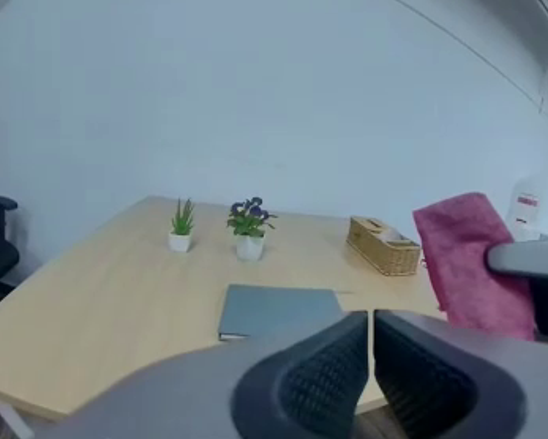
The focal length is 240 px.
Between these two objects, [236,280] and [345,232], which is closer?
[236,280]

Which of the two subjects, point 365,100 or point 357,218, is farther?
point 365,100

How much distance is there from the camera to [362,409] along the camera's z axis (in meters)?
0.263

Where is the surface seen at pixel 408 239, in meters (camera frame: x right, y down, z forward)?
(0.423, 0.074, 0.679)

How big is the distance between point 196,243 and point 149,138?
0.726 meters

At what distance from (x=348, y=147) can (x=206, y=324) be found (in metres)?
1.100

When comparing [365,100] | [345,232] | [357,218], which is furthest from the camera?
[365,100]

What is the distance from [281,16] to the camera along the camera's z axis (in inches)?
39.17

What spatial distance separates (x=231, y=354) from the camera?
80mm

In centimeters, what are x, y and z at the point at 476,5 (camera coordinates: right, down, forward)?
(138.7, -167.6, 91.1)

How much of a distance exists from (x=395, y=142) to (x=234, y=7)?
1161 mm

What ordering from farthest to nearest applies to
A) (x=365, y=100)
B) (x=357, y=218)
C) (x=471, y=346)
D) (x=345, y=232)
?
(x=365, y=100) > (x=345, y=232) > (x=357, y=218) > (x=471, y=346)

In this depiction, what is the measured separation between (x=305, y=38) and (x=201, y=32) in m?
0.525

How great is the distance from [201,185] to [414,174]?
1.219m

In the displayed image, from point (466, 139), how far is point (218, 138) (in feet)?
5.290

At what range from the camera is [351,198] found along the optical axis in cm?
127.4

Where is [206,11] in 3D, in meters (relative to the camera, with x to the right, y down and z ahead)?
(-0.423, -0.990, 0.980)

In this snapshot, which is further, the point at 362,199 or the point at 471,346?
the point at 362,199

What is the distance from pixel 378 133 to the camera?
1.188 meters

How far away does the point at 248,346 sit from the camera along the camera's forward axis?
8.4cm

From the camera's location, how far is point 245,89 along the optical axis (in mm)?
1101

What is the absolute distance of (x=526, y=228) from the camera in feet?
4.112

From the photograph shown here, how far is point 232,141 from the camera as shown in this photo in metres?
1.166
